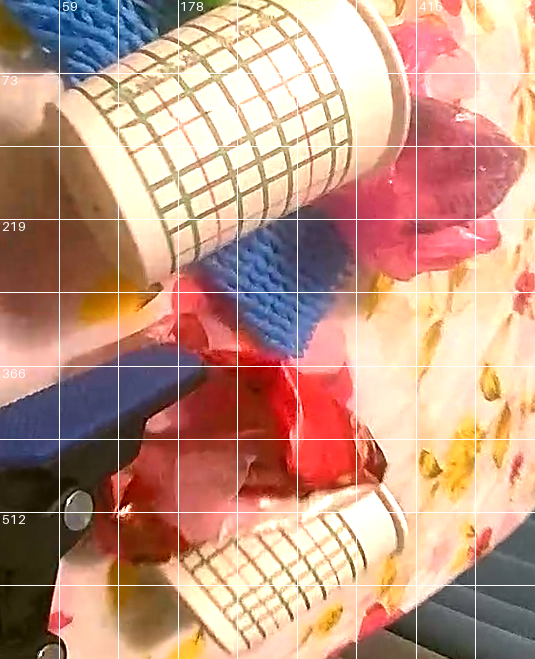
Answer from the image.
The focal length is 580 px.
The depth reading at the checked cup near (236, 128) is twelve centimetres.
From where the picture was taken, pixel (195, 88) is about twelve centimetres away.
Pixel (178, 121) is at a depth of twelve centimetres.
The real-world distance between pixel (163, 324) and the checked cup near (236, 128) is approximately nine centimetres.
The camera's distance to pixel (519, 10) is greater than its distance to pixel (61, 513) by twenty-five centimetres.
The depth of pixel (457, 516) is thirty-nine centimetres.
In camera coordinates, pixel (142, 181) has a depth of eleven centimetres.
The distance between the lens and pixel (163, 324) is nineteen centimetres.
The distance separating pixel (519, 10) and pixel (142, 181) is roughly thirty-five centimetres.
